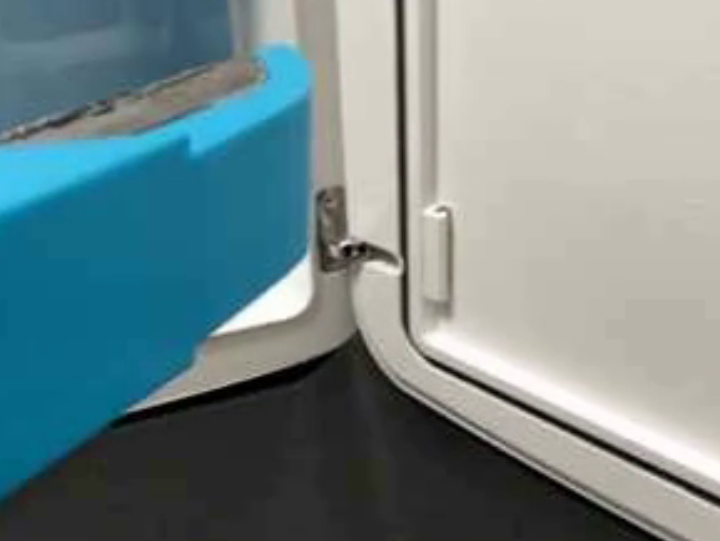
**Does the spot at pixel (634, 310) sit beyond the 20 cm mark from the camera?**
Yes.

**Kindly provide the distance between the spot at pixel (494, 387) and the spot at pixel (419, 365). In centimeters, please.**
3.4 cm.

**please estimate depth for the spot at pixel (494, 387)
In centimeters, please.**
36.4 cm.

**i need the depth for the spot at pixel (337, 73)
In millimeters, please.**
370 mm.

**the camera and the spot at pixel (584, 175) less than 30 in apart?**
Yes.

